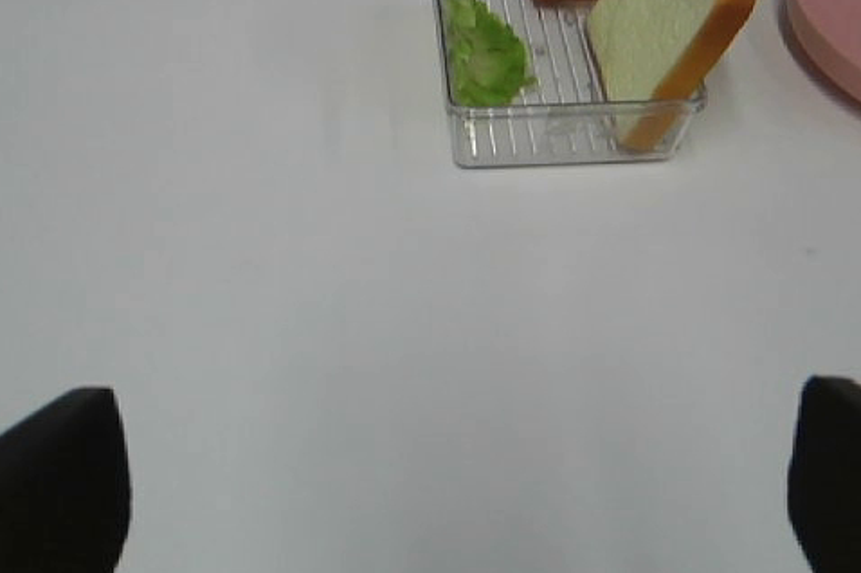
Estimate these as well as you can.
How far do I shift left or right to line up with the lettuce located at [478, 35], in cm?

1.9 cm right

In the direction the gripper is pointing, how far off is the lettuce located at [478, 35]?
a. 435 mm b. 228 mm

a. 435 mm

